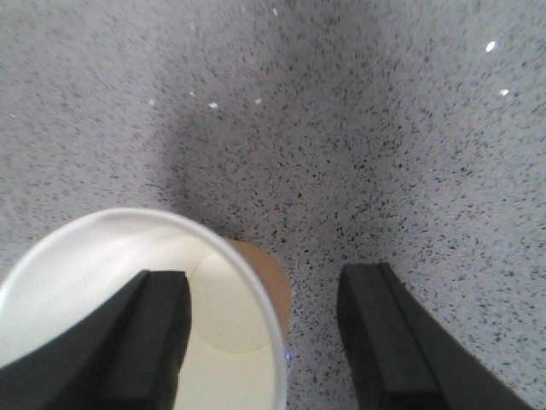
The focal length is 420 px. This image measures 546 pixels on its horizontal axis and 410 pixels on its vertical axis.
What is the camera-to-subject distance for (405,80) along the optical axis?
239mm

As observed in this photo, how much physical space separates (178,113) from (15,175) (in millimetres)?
117

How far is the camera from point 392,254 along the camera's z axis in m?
0.229

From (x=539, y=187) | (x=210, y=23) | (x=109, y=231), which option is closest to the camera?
(x=109, y=231)

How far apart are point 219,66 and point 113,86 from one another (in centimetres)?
7.1

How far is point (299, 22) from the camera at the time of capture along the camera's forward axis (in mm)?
256

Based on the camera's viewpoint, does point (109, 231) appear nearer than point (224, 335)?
Yes

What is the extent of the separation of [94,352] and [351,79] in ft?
0.691

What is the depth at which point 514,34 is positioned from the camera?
231 mm

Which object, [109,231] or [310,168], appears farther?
[310,168]

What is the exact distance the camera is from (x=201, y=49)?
0.870 ft

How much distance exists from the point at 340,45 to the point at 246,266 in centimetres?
18.0

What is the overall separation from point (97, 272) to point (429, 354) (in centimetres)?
11.7

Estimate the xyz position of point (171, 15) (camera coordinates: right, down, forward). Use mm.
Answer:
(-59, -111, 272)

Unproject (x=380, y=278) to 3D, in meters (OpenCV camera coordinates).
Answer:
(0.030, 0.023, 0.109)

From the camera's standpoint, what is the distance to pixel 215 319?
0.240 m

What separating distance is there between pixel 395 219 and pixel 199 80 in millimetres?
143

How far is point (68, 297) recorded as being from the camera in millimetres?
145

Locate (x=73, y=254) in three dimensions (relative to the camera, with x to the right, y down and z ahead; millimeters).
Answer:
(-62, 22, 140)

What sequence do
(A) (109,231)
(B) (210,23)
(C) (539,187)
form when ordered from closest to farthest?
(A) (109,231), (C) (539,187), (B) (210,23)

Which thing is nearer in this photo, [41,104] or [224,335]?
[224,335]

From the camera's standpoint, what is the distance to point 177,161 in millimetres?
259

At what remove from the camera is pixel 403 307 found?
0.317ft
